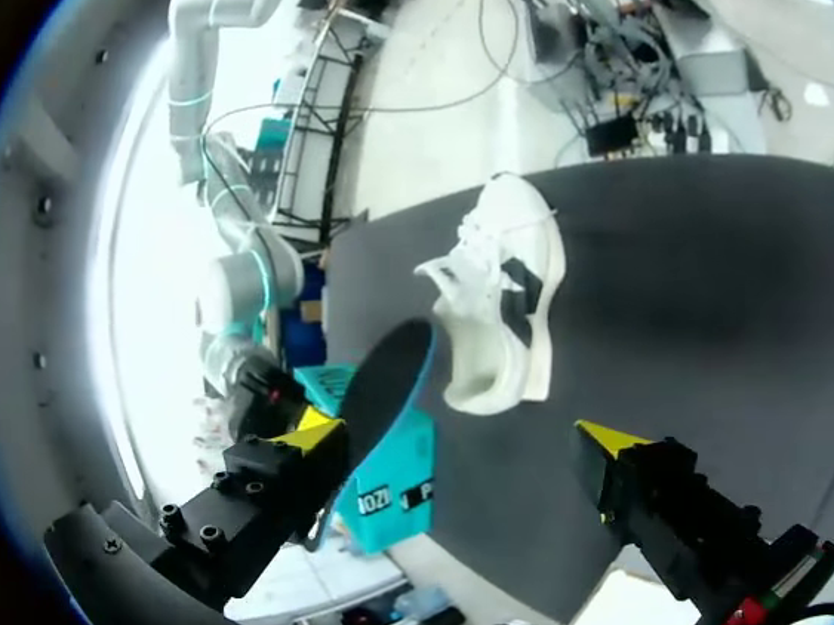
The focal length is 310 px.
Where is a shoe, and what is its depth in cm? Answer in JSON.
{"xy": [498, 279], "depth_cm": 32.1}
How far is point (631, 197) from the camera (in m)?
0.289
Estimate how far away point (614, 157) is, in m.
0.866
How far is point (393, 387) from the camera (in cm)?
25.4
